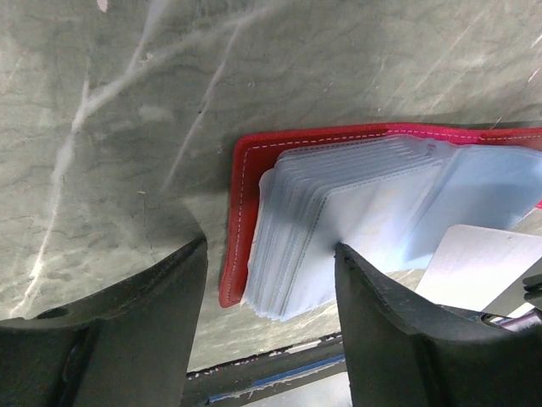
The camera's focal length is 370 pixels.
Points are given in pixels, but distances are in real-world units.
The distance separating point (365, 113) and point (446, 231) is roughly 0.09 m.
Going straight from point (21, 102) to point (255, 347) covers 0.23 m.
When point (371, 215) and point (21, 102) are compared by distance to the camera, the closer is point (21, 102).
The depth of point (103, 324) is 0.07 m.
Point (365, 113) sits 0.13 m from the camera.
